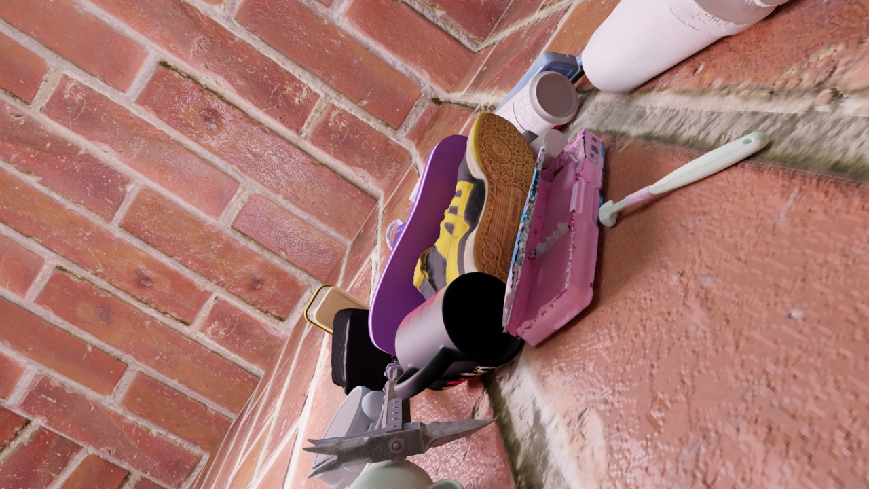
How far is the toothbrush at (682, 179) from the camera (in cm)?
44.2
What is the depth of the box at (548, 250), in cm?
55.2
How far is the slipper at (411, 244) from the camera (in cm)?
74.9
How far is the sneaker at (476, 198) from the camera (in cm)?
67.6
